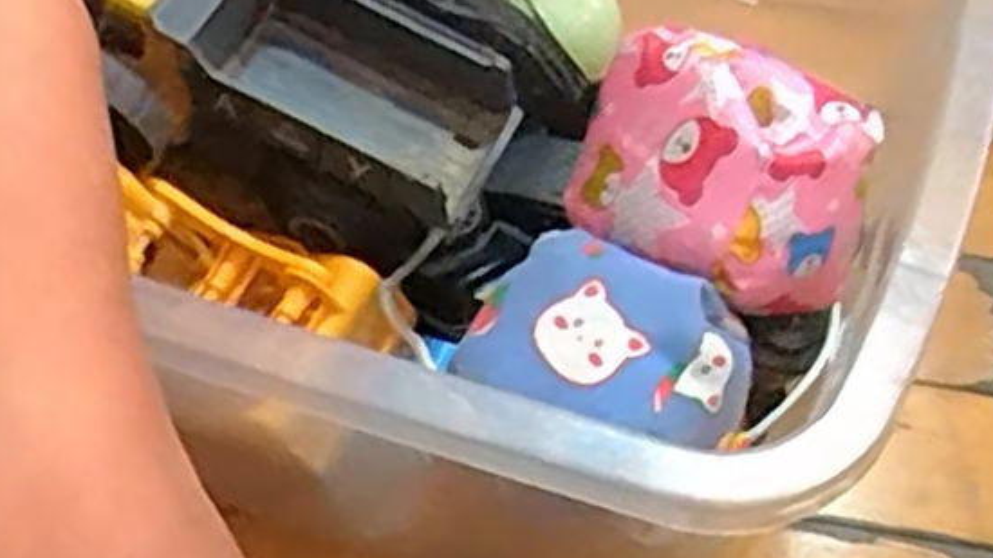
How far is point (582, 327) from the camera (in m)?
0.356
